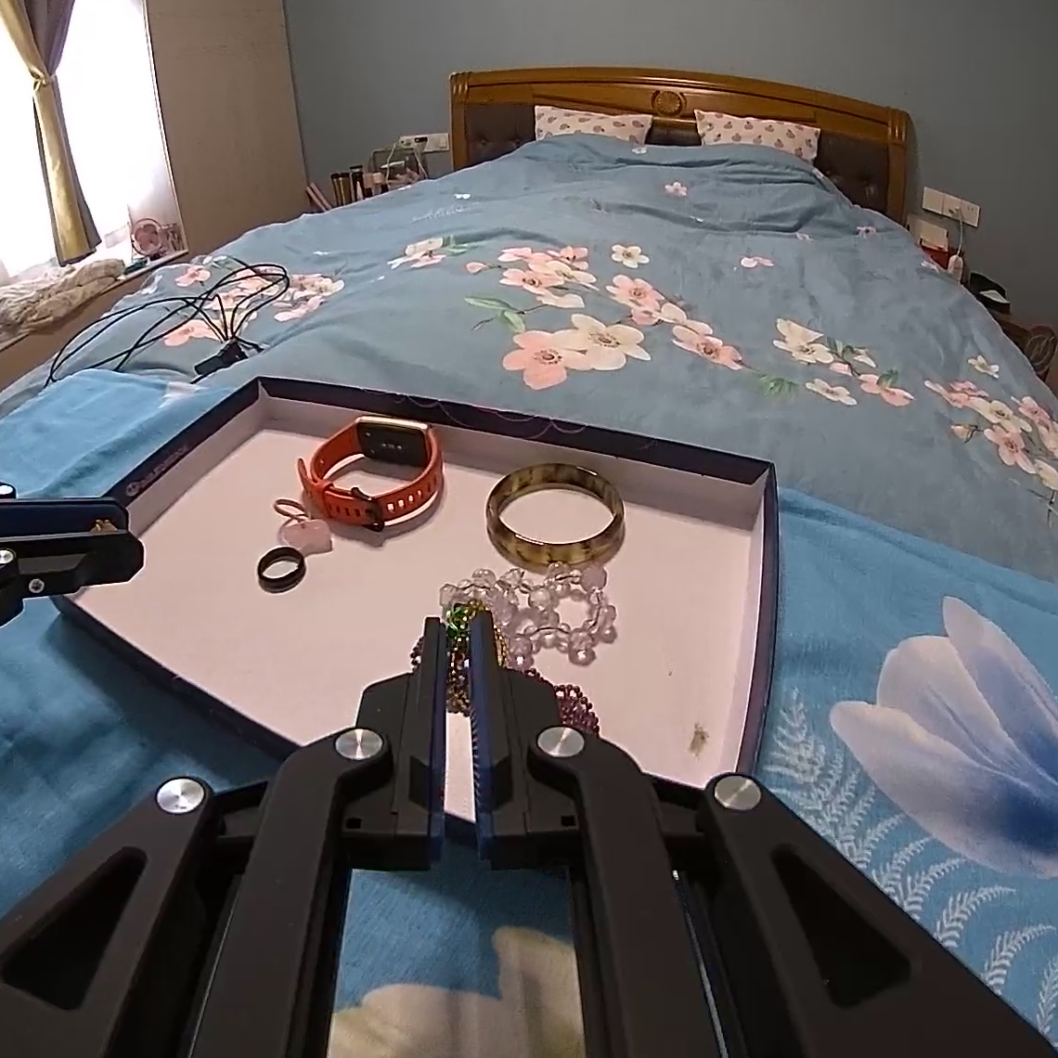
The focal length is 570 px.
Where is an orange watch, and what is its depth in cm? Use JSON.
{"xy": [384, 440], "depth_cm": 29.2}
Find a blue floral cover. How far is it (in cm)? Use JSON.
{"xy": [668, 327], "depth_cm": 58.1}
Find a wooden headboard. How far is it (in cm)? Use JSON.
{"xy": [493, 109], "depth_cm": 189.2}
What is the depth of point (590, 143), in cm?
161.2
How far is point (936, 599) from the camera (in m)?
0.185
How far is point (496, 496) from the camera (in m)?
0.261
